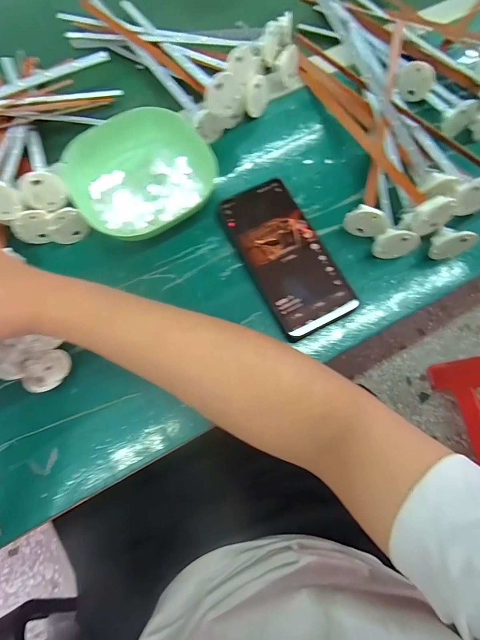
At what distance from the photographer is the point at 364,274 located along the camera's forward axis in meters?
0.32

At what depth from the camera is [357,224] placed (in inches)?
12.58

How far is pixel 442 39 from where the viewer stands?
15.56 inches

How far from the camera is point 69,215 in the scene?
0.31m

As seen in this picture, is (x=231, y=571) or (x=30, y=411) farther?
(x=231, y=571)

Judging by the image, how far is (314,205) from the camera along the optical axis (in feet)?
1.13

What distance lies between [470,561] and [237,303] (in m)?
0.24

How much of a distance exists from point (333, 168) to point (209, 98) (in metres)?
0.15

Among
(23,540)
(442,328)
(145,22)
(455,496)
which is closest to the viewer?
(455,496)

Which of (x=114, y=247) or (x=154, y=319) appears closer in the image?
(x=154, y=319)

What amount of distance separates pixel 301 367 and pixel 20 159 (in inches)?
13.94

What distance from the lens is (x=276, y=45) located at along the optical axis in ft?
1.23

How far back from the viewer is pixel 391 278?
321 millimetres

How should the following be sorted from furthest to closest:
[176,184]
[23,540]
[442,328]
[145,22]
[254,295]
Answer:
1. [442,328]
2. [23,540]
3. [145,22]
4. [176,184]
5. [254,295]

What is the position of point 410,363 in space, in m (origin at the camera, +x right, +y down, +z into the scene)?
(0.554, 0.140, 1.043)

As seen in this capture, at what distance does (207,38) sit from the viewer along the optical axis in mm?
412

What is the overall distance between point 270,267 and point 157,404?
0.540ft

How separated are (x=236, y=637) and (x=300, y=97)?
0.57 m

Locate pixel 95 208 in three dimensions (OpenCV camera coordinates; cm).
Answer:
(-15.1, -11.8, 33.6)

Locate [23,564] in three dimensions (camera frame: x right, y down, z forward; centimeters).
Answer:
(-61.6, 69.5, 90.8)

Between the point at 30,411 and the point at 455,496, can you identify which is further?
the point at 30,411

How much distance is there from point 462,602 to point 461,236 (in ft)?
0.89

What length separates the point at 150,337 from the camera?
211 mm
